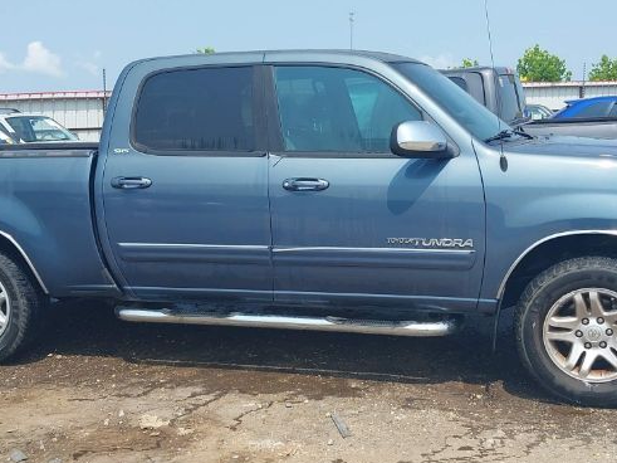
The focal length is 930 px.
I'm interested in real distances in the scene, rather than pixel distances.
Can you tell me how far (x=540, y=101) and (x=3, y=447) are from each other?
4477 centimetres

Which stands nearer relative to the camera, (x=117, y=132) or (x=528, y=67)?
(x=117, y=132)

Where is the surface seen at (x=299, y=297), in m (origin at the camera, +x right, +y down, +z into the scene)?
(-0.05, 0.39, 5.44)

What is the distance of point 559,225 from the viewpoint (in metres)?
4.91

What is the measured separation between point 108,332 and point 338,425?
2.54 meters

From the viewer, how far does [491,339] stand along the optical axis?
6.32 m

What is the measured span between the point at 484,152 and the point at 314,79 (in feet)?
3.62

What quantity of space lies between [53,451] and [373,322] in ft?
6.07

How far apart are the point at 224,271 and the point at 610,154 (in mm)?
2283

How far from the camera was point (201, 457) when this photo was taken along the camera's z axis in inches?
175

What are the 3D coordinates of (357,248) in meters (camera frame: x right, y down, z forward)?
(0.28, 0.10, 5.20)

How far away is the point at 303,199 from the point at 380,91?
2.53 feet

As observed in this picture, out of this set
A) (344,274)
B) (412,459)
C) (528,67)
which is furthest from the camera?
(528,67)

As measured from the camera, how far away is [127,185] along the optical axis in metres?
5.56

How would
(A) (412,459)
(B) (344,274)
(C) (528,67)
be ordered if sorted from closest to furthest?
(A) (412,459), (B) (344,274), (C) (528,67)

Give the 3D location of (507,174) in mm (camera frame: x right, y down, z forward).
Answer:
(1076, -310, 5015)

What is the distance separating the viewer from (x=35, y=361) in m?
6.18

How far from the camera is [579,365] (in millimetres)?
4983

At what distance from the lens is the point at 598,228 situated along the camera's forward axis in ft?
15.9

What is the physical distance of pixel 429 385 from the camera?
17.7 feet

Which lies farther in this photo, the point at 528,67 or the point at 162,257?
the point at 528,67

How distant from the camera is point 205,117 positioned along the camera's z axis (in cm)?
561

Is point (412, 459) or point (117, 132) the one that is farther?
point (117, 132)
